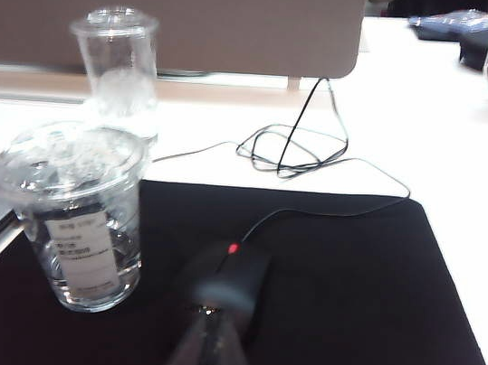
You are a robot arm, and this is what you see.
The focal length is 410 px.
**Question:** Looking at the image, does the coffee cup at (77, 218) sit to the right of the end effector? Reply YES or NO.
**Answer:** NO

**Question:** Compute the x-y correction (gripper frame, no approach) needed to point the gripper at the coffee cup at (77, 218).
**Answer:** left by 9.7 cm and down by 6.9 cm

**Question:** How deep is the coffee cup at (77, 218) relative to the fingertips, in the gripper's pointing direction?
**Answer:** 12.5 cm

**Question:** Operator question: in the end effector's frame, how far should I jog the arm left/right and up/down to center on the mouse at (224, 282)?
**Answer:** left by 1.4 cm and down by 12.7 cm

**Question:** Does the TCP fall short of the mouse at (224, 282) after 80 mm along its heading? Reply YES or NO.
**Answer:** YES

